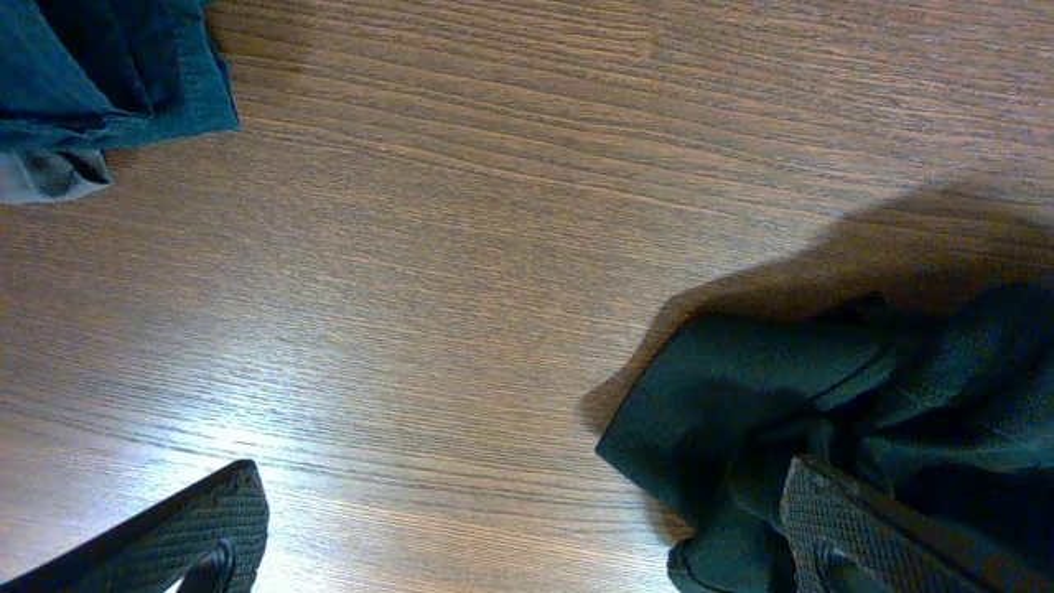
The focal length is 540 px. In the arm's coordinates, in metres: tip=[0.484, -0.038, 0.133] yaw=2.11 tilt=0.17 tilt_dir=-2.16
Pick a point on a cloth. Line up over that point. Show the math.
Cloth: at (883, 389)
Where the gripper would land: (550, 278)
Error right in the picture ~ 0.122 m
Error up in the picture ~ -0.028 m
Picture right, in the arm's axes = (cos(yaw), sin(yaw)) = (cos(2.11), sin(2.11)) = (-0.513, 0.858)
Picture up, in the arm's axes = (-sin(yaw), cos(yaw)) = (-0.858, -0.513)
Move = error right * picture right + error up * picture up = 0.122 * (-0.513, 0.858) + (-0.028) * (-0.858, -0.513) = (-0.039, 0.119) m
Target = tip + move = (0.484, -0.038) + (-0.039, 0.119) = (0.445, 0.081) m
Length of the move = sqrt((-0.039)**2 + 0.119**2) = 0.125 m
Already lined up (within 0.02 m)? 0.125 >= 0.02, so no
